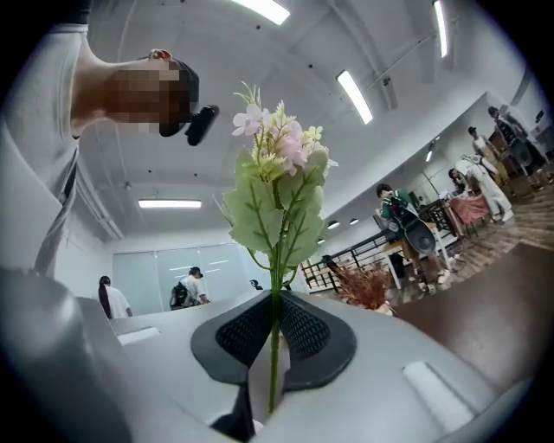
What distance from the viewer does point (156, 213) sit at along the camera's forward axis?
2839mm

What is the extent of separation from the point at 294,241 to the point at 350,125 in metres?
4.09

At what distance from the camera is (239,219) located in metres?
0.10

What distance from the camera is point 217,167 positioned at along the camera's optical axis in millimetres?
2836

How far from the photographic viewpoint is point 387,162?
246.3 centimetres

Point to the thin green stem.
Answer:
(273, 346)

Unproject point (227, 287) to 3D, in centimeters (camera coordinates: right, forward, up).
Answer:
(-127.1, 307.1, -164.5)

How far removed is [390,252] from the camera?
183.2 cm

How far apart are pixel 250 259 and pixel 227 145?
3.10m

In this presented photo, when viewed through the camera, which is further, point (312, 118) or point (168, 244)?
point (168, 244)

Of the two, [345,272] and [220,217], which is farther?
[220,217]

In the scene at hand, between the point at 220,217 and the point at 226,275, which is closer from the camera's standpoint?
the point at 226,275

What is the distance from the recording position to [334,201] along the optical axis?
143.72 inches

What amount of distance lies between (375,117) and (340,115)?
44.11 inches

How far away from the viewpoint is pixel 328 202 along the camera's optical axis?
3.80 m

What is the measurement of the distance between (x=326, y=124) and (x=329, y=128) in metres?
0.17

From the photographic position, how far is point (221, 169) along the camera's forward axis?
2923 millimetres

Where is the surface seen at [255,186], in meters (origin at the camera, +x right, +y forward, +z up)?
(-0.016, 0.097, 0.029)
